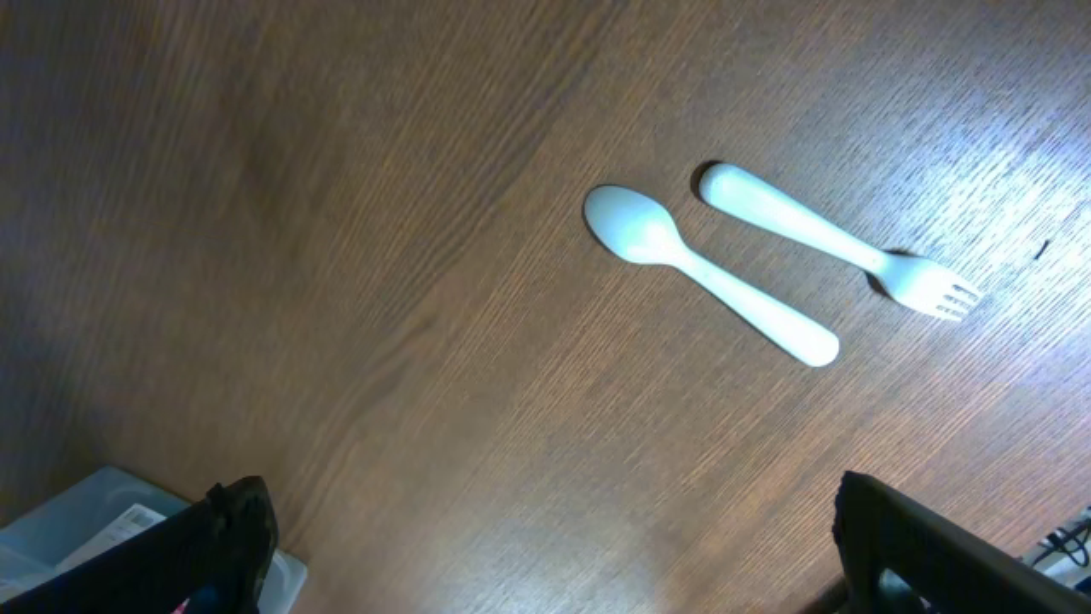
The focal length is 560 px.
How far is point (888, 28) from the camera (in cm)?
25.0
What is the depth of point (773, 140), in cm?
27.1
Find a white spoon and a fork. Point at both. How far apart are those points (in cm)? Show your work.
White spoon: pixel (631, 222), depth ≈ 28.2 cm
Fork: pixel (926, 287), depth ≈ 27.7 cm
Difference in the image plane ≈ 15.2 cm
Depth difference = 28.2 − 27.7 = 0.5 cm
Distance = √(difference in the image plane² + depth difference²) = √(15.2² + 0.5²) = 15.2 cm
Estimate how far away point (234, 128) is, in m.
0.298
